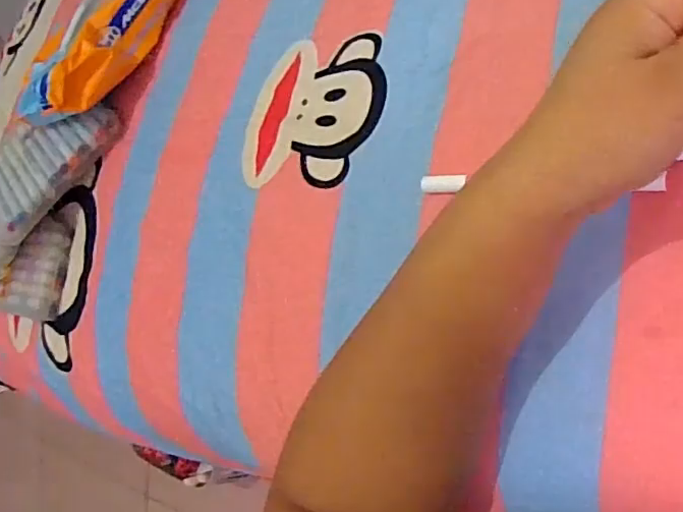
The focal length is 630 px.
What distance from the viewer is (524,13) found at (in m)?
0.34

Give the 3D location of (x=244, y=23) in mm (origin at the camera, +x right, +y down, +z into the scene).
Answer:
(-87, -176, 471)

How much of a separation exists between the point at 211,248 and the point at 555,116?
0.882 feet

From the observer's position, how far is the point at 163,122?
486 millimetres

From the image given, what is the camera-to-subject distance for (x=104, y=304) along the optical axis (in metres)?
0.48

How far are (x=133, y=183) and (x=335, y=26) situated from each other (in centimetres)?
20.0

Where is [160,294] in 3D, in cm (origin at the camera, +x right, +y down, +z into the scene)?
(-13.3, 2.7, 43.9)

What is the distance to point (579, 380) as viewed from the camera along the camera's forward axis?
272 millimetres

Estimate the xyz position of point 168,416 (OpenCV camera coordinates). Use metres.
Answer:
(-0.136, 0.113, 0.445)

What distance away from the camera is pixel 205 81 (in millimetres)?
470

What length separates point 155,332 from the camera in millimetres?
443

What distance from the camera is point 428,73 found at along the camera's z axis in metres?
0.37

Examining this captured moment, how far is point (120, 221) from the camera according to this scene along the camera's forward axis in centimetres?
48.6

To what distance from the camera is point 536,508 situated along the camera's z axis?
298 millimetres
